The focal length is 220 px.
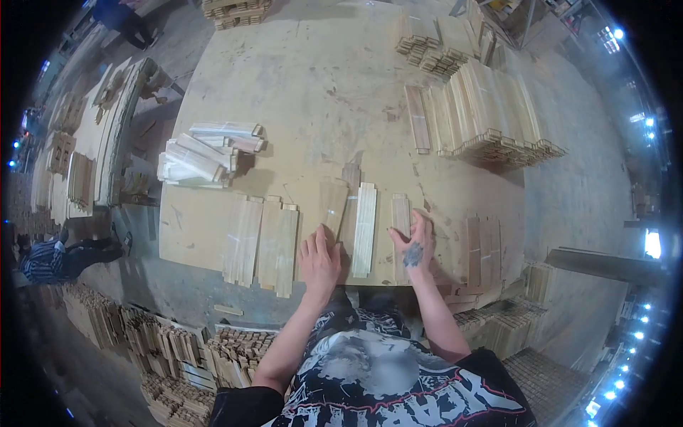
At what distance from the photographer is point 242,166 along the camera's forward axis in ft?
1.783

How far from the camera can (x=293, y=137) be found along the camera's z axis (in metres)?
0.553

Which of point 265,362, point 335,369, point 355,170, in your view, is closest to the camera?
point 335,369

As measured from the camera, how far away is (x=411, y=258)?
1.572 feet

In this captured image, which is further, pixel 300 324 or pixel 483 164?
pixel 483 164

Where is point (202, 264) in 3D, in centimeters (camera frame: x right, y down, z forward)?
(-39.3, 13.2, 52.6)

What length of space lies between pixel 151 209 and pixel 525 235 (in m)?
3.141

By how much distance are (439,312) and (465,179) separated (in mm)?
400

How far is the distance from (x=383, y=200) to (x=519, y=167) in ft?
1.853

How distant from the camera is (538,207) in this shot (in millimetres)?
1510

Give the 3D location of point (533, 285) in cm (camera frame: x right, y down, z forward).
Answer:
(137.2, 47.9, 103.5)

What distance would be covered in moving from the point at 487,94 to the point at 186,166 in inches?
31.14

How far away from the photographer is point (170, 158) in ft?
1.527

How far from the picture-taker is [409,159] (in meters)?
0.569

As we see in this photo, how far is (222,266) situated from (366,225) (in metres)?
0.406

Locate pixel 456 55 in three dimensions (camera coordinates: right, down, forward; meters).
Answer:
(0.344, -0.481, 0.445)

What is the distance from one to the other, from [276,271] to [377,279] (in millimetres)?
266

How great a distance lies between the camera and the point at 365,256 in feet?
1.812

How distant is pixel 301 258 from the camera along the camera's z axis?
19.24 inches

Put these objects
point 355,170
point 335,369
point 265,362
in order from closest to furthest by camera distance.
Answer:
point 335,369 → point 265,362 → point 355,170

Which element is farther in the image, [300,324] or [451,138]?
[451,138]

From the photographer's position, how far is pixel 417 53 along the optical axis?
0.525 meters

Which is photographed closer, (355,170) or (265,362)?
(265,362)
